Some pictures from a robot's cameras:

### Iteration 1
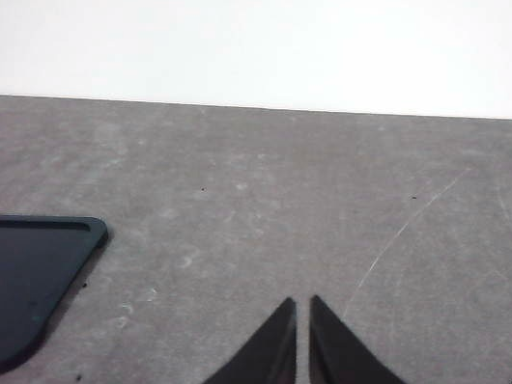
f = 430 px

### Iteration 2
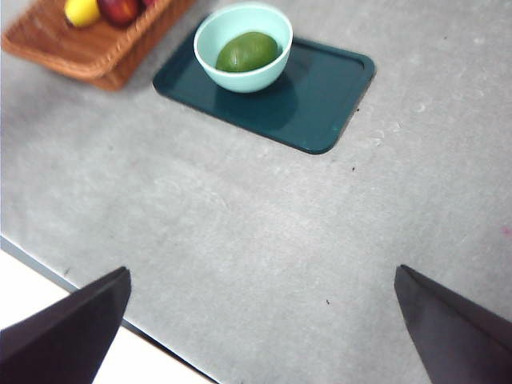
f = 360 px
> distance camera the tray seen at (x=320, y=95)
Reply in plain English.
The tray seen at (x=320, y=95) appears at a camera distance of 17.9 in.
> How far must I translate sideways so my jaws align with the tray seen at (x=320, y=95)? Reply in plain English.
The side-to-side move that centers the gripper on the tray seen at (x=320, y=95) is 2.9 in right.
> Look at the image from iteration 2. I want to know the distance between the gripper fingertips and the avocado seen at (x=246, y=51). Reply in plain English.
The distance from the fingertips to the avocado seen at (x=246, y=51) is 14.4 in.
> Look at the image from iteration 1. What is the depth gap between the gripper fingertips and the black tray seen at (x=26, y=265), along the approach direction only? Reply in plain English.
The fingertips would draw level with the black tray seen at (x=26, y=265) after a forward move of 7.3 in.
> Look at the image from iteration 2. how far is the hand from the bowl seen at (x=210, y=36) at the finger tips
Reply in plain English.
The gap between the jaw tips and the bowl seen at (x=210, y=36) is about 15.9 in.
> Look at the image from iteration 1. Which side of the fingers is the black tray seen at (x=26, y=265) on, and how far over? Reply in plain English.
The lateral shift required before the jaws line up with the black tray seen at (x=26, y=265) is 8.1 in left.
